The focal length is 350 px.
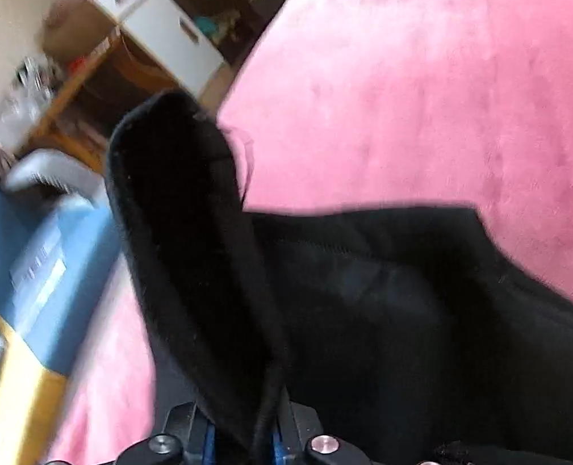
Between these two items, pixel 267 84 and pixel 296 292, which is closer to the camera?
pixel 296 292

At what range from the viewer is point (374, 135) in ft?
0.755

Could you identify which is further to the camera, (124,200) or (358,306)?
(358,306)

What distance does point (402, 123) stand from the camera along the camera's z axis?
0.223 meters

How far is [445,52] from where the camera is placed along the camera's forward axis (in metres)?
0.239

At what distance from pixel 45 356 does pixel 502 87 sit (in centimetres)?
79.3

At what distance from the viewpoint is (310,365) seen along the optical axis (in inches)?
6.07

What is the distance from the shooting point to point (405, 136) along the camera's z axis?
0.216m

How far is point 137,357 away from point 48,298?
0.588 m

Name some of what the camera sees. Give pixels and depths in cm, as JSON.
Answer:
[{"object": "black pants", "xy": [413, 319], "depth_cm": 14.6}, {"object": "pink bed", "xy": [498, 87], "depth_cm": 19.7}]

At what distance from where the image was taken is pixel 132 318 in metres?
0.268

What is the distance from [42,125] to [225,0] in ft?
3.953

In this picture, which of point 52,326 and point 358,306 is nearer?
point 358,306

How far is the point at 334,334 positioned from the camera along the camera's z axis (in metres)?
0.157

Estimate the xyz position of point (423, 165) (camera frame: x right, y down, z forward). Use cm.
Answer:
(8.3, -4.2, 19.8)

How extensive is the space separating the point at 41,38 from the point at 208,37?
2.554 ft

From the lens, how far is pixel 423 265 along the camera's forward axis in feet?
0.513

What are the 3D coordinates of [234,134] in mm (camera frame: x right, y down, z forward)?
(-47, -94, 324)
